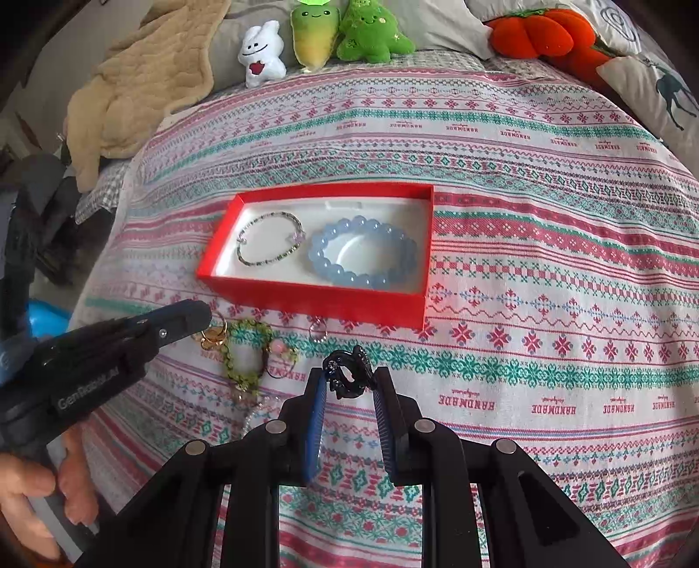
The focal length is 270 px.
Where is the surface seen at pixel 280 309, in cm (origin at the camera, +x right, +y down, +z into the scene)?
(-5.9, 0.1, 22.5)

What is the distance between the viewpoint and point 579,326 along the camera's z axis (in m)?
0.16

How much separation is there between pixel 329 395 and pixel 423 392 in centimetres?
6.8

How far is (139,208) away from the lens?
0.38m

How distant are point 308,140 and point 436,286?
0.869 feet

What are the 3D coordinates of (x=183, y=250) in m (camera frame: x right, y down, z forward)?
(-0.201, -0.069, 0.275)

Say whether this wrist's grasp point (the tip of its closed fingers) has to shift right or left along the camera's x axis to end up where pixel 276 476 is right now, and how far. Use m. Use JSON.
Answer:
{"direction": "left", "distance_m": 0.021}

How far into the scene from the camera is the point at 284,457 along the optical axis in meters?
0.07

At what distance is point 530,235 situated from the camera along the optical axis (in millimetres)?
191

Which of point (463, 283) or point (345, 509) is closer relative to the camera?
point (345, 509)

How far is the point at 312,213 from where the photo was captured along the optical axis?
0.22 metres

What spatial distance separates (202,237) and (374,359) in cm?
24.5

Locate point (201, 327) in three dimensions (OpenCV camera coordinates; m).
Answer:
(-0.086, 0.012, 0.138)

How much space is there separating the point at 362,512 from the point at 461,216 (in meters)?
0.25

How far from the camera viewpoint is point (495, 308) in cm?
18.4

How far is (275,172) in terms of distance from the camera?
28.5cm

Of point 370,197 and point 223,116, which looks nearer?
point 370,197

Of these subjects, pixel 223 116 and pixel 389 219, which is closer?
pixel 389 219

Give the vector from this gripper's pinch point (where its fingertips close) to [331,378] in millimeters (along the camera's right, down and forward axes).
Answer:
(-10, -5, -11)

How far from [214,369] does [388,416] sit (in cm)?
19.6

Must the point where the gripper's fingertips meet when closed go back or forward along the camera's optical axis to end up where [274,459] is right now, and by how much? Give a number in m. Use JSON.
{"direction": "back", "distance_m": 0.065}

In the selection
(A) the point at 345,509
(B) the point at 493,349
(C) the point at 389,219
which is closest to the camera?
(A) the point at 345,509

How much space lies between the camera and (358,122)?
0.29m

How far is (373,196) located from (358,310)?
9.2cm

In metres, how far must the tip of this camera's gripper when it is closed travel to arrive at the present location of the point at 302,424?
0.05

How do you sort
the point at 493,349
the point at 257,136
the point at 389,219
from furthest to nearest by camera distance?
the point at 257,136 → the point at 389,219 → the point at 493,349

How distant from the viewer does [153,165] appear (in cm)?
43.8
